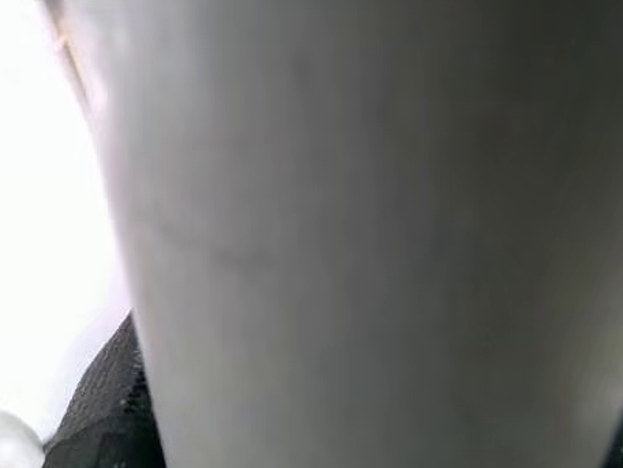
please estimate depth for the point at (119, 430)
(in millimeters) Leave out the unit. 61
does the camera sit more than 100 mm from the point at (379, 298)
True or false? False
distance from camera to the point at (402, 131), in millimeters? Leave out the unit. 43
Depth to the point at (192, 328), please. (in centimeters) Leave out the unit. 5.6
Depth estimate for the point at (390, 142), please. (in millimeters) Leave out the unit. 43
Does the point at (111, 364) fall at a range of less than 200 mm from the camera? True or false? True
